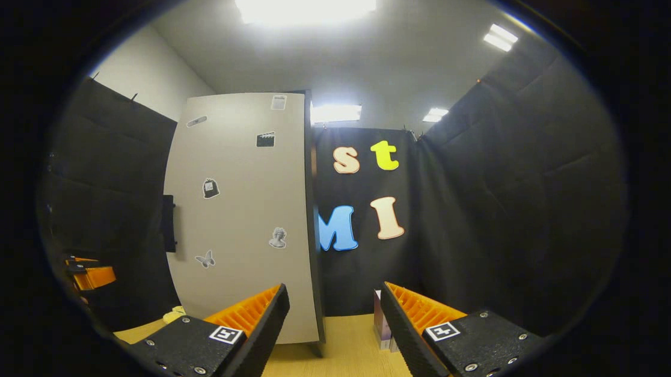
### quick q: the point at column 397, row 219 farther from cam than the point at column 442, row 269? (Y/N)
Y

### Going by depth from the camera, is the point at column 305, row 221 the nearer one relative to the point at column 359, row 262? (Y/N)
Y

### Give me the depth of the point at column 247, row 67.
1.807 m

### Range to the point at column 369, row 266?
1.005 m

### What depth does the camera see the point at column 400, row 174 at?
1.305 m

